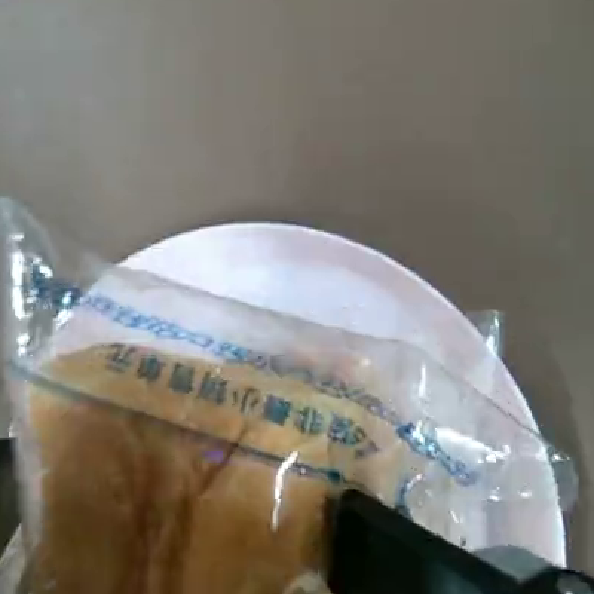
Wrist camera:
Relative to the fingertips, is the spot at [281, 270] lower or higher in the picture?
higher
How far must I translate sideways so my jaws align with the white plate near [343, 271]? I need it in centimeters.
right: 4.8
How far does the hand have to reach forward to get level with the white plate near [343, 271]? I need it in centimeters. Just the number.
4.3
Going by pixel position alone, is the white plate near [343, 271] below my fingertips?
no
